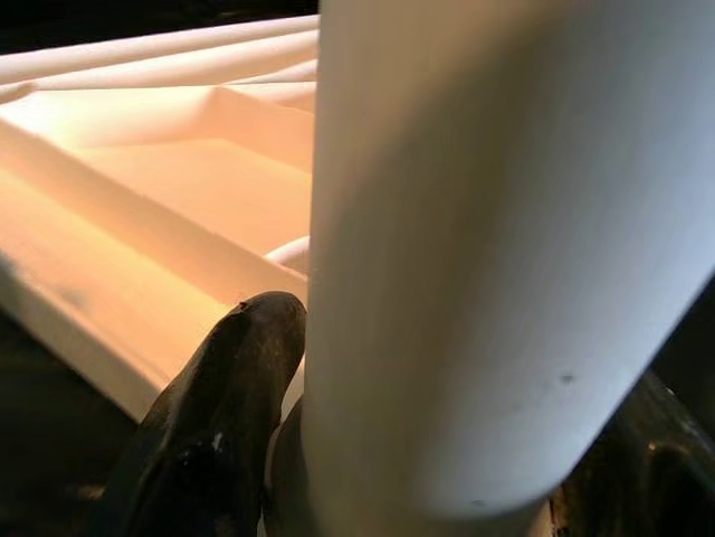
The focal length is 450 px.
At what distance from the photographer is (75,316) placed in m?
0.128

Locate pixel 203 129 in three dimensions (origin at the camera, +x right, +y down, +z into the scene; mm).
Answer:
(-90, -77, 262)

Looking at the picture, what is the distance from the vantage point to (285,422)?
0.073 meters

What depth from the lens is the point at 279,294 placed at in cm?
9.1

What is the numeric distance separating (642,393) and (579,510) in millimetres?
18

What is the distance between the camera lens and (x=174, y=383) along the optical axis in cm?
6.7

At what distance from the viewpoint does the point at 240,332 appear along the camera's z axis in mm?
73

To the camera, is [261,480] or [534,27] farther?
[261,480]

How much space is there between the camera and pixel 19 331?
0.142 meters

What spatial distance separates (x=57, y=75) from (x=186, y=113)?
0.076m

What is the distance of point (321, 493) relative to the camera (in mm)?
64

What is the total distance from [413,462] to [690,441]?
3.5 cm

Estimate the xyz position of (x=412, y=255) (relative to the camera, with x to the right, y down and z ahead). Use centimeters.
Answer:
(0.6, -0.1, 5.1)

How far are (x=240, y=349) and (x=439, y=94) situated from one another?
0.154 ft

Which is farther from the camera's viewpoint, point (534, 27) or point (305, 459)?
point (305, 459)

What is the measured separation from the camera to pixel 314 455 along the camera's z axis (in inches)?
2.51

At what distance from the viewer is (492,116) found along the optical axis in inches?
1.70

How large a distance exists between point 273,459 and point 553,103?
64mm

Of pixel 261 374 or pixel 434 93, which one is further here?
pixel 261 374

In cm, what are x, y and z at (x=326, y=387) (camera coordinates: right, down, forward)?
(-0.4, 1.6, 5.9)

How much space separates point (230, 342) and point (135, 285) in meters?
0.101
